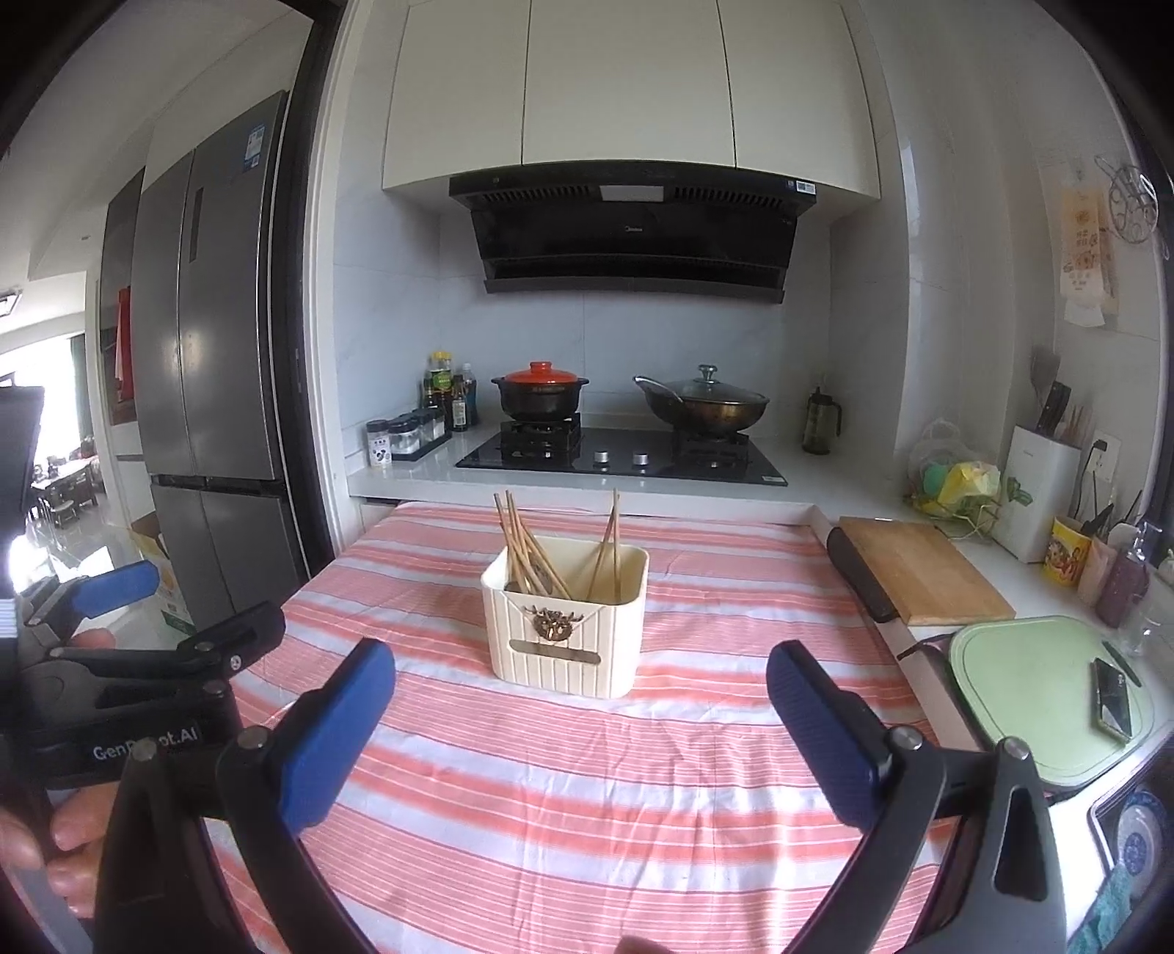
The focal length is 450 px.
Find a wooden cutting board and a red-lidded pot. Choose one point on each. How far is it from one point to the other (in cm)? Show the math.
Wooden cutting board: pixel (931, 584), depth ≈ 48.4 cm
Red-lidded pot: pixel (536, 395), depth ≈ 106.8 cm
Difference in the image plane ≈ 70.8 cm
Depth difference = 106.8 - 48.4 = 58.4 cm
Total distance = sqrt(difference in the image plane^2 + depth difference^2) = sqrt(70.8^2 + 58.4^2) = 91.8 cm
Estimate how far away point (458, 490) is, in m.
0.913
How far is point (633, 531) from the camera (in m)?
0.826
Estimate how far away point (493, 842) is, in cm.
28.4
